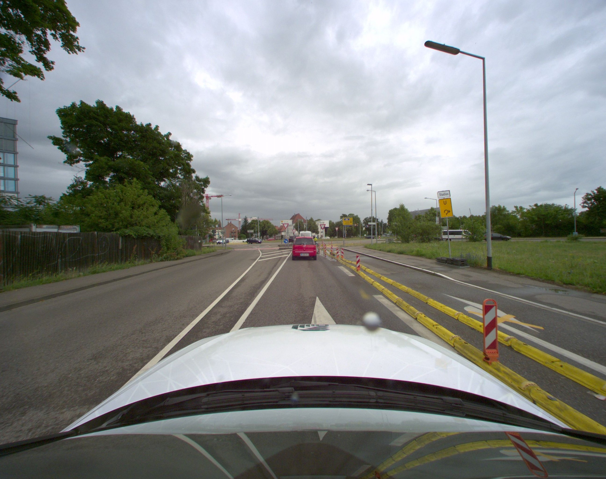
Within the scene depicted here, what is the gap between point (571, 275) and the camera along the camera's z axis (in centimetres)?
690

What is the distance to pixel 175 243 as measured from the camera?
18961mm

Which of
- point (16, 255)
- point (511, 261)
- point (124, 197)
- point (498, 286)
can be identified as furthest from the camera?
point (124, 197)

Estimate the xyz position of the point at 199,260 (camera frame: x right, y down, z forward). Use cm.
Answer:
(-876, 177, 1843)

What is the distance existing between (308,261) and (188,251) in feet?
44.3

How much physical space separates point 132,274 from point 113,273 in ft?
3.54

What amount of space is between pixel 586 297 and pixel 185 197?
29.6 meters

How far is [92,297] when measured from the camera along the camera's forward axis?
21.7 feet

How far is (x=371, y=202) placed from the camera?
96.7ft

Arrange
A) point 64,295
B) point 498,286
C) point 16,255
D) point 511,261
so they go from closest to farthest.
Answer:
point 498,286 < point 64,295 < point 16,255 < point 511,261

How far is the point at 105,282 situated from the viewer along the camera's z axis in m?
9.05

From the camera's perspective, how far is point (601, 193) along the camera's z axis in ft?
148

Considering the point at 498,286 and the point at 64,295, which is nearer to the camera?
the point at 498,286

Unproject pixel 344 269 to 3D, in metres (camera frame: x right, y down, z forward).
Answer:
(1.69, 1.42, 10.36)

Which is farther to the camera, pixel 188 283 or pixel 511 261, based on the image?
pixel 511 261

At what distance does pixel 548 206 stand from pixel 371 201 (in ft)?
179

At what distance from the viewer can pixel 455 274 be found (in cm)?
829

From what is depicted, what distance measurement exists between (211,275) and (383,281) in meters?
7.09

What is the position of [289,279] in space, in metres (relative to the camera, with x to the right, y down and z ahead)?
(-0.63, 1.47, 8.20)

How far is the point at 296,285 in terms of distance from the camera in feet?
23.6

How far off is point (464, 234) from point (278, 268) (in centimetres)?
3304

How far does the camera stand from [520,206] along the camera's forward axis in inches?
2255

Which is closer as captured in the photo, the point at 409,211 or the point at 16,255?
the point at 16,255
